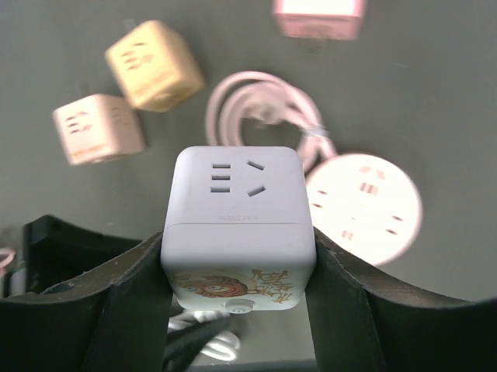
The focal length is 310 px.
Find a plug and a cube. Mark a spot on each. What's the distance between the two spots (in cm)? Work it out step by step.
Plug: at (238, 251), depth ~ 10.6 cm
Cube: at (99, 129), depth ~ 28.0 cm
Offset in the image plane ~ 15.5 cm
Depth offset = 28.0 - 10.6 = 17.4 cm
Distance = sqrt(offset in the image plane**2 + depth offset**2) = sqrt(15.5**2 + 17.4**2) = 23.3 cm
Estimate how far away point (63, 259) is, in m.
0.20
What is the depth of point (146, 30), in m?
0.25
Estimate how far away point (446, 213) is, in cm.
27.2
